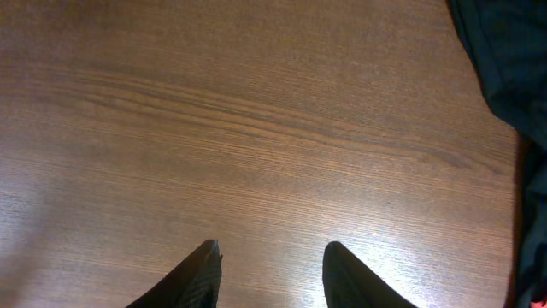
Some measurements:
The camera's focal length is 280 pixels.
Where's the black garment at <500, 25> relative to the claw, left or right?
Right.
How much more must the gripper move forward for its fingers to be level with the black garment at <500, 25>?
Approx. 0.263m.
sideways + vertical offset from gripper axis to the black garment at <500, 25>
0.250m to the right / 0.074m up.
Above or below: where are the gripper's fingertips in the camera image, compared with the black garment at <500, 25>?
Below.
